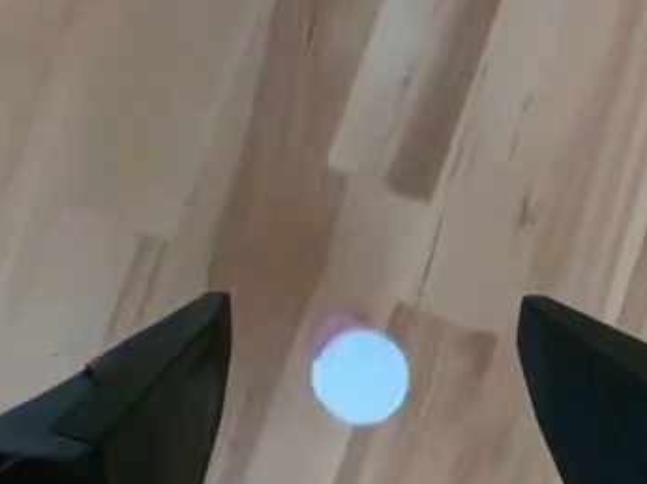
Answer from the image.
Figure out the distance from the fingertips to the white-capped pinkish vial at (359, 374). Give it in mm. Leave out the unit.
70
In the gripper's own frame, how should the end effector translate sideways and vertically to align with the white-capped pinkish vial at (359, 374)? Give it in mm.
left by 3 / down by 46
